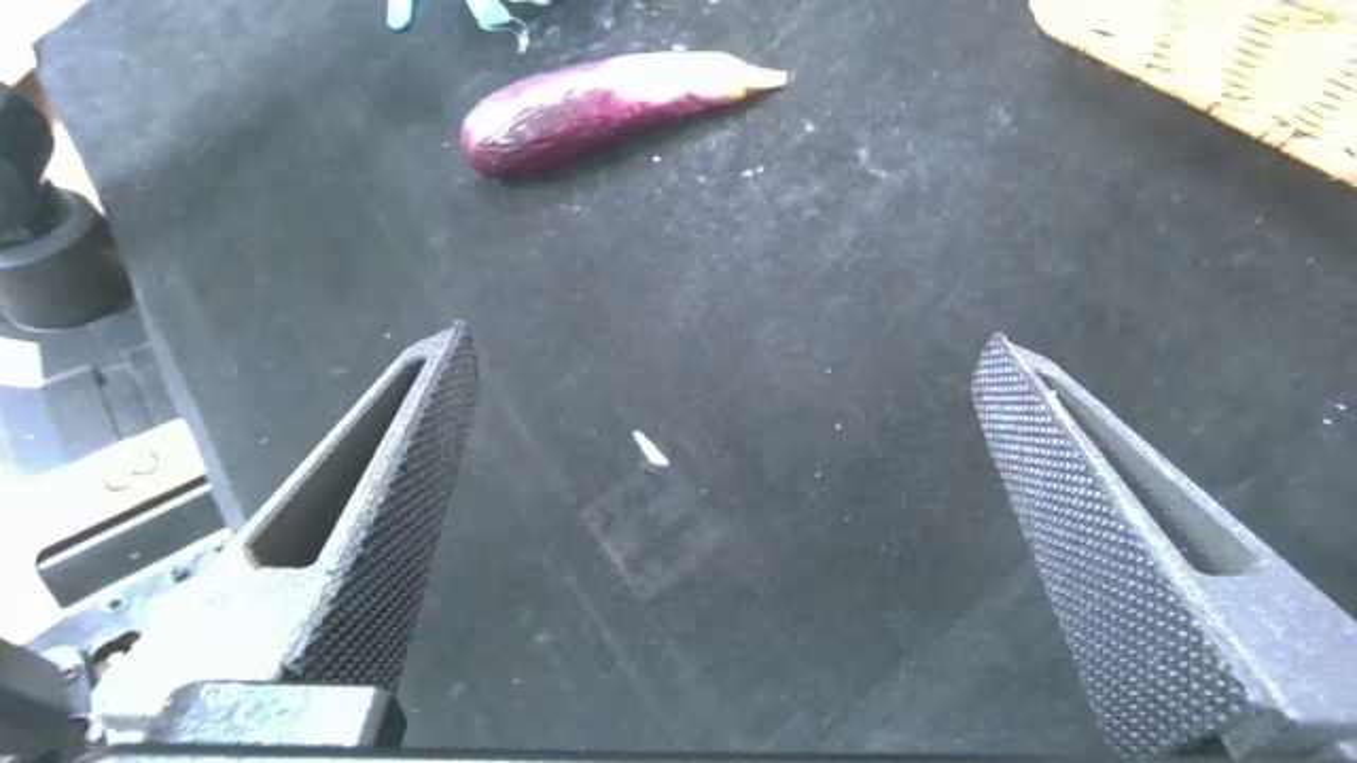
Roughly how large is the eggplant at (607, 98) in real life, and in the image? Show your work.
Physical span ≈ 15.0 cm
Endpoints: (463, 149), (733, 55)
Span in the image = sqrt((733 - 463)^2 + (149 - 55)^2) = 286 px
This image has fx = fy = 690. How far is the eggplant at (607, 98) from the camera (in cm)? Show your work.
Distance = focal length * physical span / span in the image = 690 * 15.0 / 286 = 36.2 cm
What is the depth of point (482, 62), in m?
0.432
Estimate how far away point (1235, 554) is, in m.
0.086
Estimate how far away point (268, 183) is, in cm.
44.8
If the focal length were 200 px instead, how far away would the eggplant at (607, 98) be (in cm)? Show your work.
Distance = focal length * physical span / span in the image = 200 * 15.0 / 286 = 10.5 cm
